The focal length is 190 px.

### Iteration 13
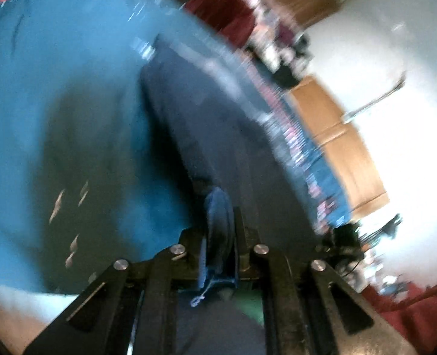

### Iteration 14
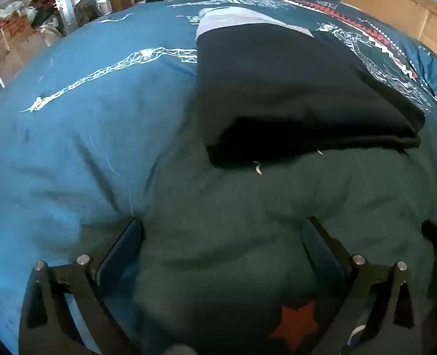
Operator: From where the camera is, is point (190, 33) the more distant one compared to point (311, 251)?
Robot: Yes
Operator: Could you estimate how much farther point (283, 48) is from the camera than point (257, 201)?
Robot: 49 millimeters
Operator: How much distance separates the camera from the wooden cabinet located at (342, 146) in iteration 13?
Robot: 1241 millimeters
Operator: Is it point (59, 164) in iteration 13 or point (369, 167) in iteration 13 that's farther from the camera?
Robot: Point (369, 167) in iteration 13
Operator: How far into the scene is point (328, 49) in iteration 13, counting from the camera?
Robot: 1474 millimeters
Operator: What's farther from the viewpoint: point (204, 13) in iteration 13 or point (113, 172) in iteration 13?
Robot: Point (204, 13) in iteration 13
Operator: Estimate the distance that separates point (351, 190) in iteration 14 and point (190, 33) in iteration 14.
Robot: 304 millimeters
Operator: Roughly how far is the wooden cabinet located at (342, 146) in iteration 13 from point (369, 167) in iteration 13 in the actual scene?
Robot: 290 millimeters
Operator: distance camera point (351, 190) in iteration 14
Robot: 99 millimeters
